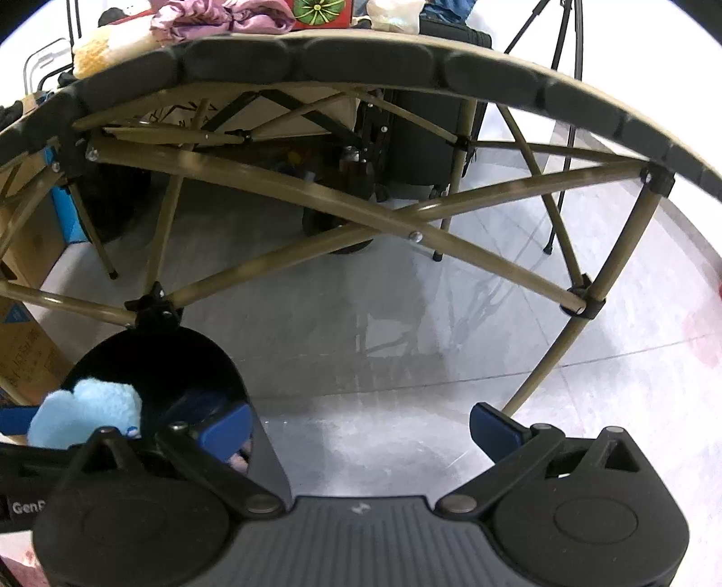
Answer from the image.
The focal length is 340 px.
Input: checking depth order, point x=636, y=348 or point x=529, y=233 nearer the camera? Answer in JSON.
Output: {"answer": "point x=636, y=348"}
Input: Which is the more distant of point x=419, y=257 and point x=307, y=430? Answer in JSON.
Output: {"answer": "point x=419, y=257"}
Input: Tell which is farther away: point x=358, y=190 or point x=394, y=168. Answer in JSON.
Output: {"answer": "point x=394, y=168"}
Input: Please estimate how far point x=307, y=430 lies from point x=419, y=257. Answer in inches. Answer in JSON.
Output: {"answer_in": 18.8}
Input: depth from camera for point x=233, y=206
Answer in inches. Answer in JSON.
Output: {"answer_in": 34.8}
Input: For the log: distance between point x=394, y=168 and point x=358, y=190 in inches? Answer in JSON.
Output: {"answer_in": 9.2}
